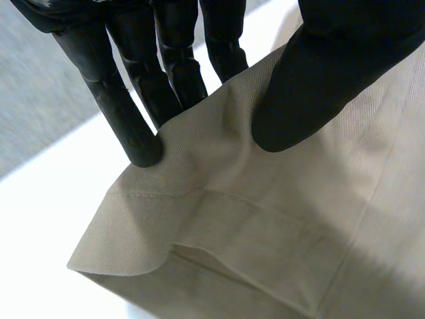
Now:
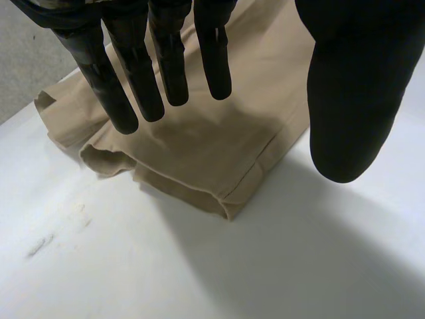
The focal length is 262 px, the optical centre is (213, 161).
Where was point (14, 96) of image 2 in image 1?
[36, 136]
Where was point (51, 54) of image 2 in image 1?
[82, 93]
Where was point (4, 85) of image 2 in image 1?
[27, 125]
